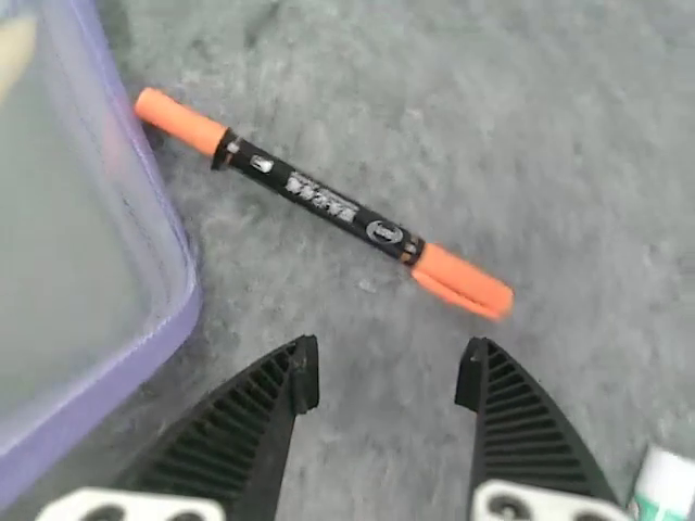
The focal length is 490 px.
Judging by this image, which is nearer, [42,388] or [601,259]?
[42,388]

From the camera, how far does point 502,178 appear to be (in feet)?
0.69

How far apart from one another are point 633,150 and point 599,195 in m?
0.03

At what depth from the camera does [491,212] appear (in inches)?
8.25

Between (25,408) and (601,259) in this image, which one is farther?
(601,259)

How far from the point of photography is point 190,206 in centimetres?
17.7

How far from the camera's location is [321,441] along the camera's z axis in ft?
0.64

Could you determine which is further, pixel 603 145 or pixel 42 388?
pixel 603 145

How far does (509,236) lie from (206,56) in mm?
140

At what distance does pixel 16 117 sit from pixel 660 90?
0.27 meters

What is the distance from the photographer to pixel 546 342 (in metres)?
0.22

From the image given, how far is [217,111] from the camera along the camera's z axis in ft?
0.59

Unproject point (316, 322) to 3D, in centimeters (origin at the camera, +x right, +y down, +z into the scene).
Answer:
(-1.0, 2.6, 19.1)

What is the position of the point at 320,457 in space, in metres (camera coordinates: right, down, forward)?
(-0.008, 0.079, 0.193)

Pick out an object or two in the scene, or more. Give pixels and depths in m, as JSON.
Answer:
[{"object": "orange-and-black marker", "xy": [323, 203], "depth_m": 0.179}]

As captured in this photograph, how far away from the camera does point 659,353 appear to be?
0.24 m

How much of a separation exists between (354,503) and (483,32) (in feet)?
0.65

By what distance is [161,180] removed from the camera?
173 mm
